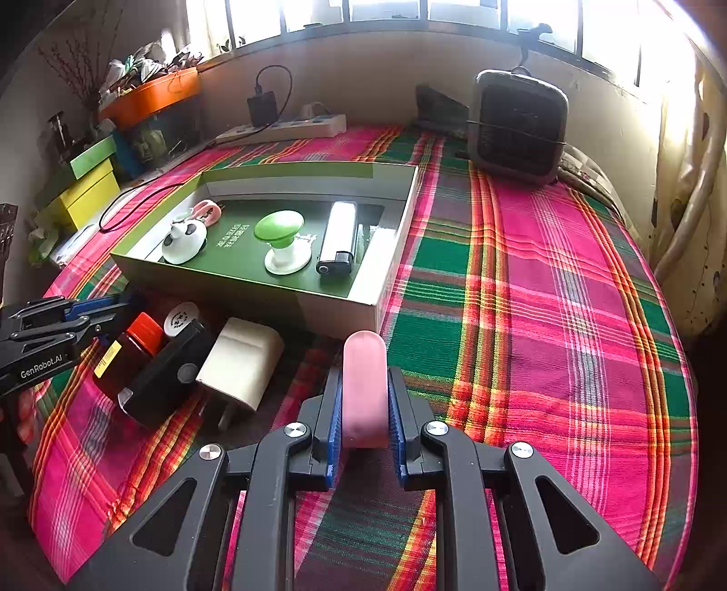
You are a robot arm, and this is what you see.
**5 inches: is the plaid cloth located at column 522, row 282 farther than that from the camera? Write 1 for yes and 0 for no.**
1

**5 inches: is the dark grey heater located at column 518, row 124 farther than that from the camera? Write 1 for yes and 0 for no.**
1

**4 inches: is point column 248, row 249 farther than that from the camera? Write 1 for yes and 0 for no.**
1

